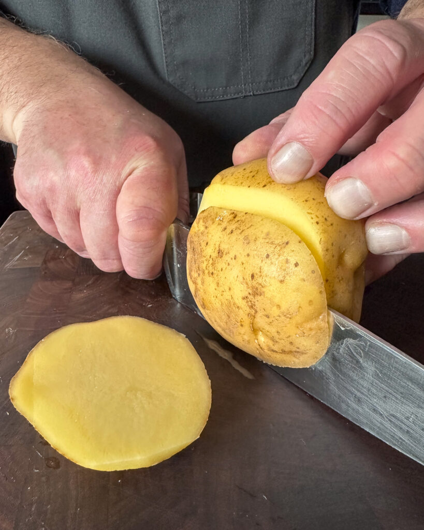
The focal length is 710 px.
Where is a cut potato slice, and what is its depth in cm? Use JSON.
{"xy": [114, 393], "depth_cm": 29.8}
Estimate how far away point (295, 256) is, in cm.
26.6
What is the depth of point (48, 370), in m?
0.306
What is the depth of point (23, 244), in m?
0.417
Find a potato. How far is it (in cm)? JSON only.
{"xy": [273, 264], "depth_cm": 26.9}
